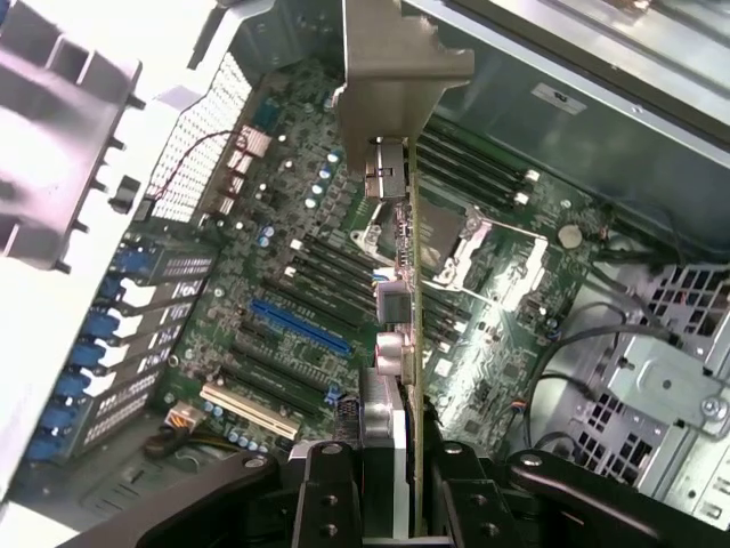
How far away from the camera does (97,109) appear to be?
1.261 feet

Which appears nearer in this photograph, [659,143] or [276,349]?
[659,143]

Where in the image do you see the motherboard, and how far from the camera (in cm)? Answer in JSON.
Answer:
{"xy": [275, 240], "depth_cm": 37.4}

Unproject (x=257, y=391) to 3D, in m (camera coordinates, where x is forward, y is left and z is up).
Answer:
(0.373, 0.089, -0.093)

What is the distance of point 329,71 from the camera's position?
36.8 cm

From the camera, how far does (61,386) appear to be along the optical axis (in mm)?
256

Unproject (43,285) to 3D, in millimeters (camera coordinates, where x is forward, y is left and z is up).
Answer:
(393, 283, -6)

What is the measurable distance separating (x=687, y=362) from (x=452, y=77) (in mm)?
303

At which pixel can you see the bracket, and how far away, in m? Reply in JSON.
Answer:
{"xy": [399, 69], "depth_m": 0.090}

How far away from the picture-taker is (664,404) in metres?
0.30

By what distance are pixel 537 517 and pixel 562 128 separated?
262mm

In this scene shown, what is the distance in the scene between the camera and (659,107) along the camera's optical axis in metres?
0.23

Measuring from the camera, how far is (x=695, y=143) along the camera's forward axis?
0.23 meters

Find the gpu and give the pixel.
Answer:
(402, 331)

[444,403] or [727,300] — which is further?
[444,403]

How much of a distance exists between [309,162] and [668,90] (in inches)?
12.77

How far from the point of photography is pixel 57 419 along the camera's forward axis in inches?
10.19

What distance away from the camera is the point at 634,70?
0.40m

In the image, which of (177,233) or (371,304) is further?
(371,304)

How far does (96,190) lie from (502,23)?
1.157 ft
